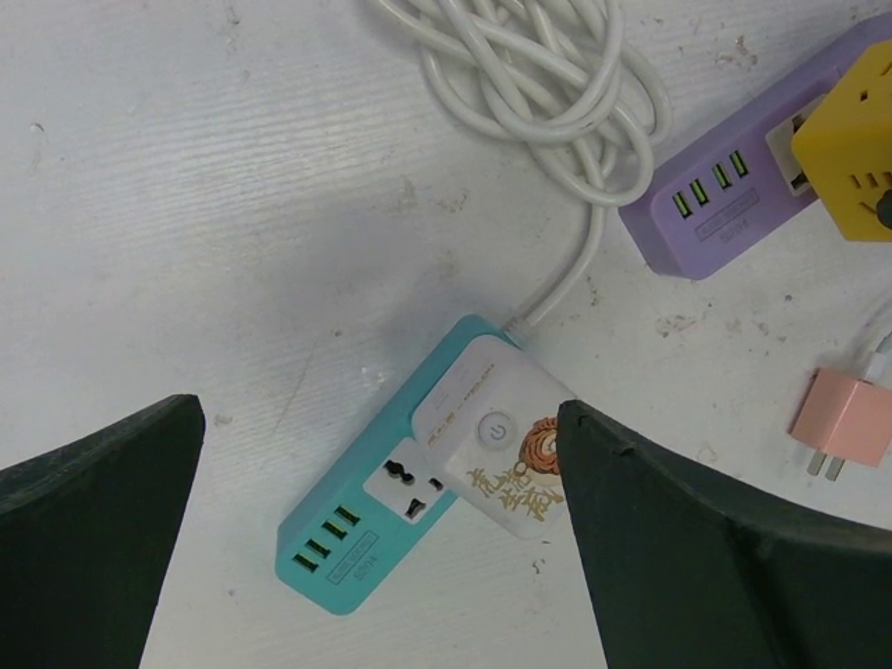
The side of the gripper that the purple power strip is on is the right.
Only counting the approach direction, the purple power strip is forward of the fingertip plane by 144 millimetres.
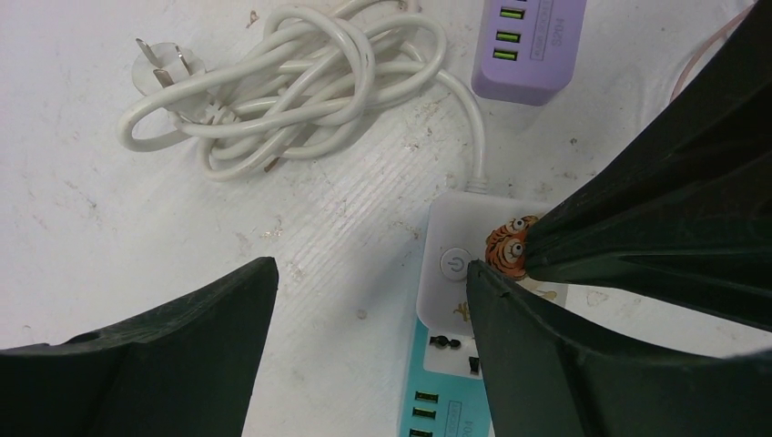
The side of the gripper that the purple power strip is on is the right.
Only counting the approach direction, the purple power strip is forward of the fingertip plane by 128 millimetres.
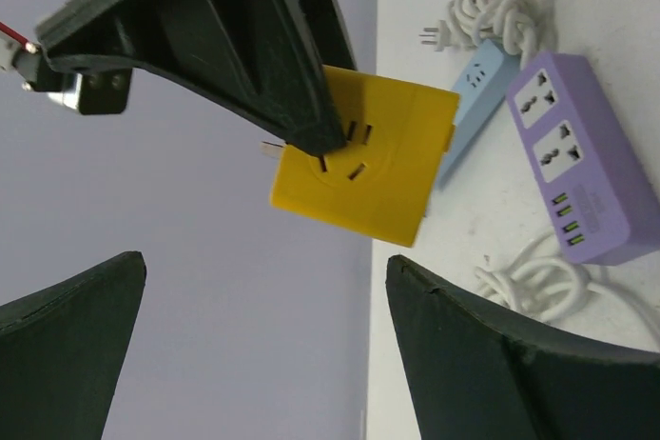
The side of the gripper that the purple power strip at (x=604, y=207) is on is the right.
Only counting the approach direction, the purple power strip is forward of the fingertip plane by 85 millimetres.
